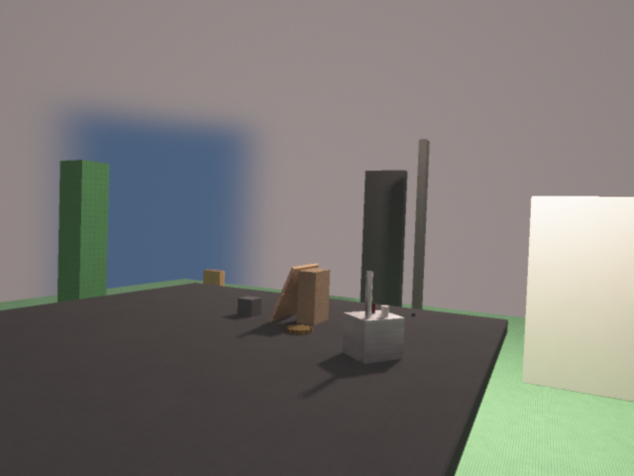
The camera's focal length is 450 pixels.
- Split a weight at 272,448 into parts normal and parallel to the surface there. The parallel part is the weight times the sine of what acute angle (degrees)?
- 0 deg.
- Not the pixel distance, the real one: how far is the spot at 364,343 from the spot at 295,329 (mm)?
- 190 millimetres.
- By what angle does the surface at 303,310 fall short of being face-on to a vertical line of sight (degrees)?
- 90 deg.
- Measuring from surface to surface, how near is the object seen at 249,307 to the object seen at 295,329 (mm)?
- 126 millimetres.
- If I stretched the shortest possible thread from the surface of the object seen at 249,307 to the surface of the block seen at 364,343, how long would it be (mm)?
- 292 millimetres.
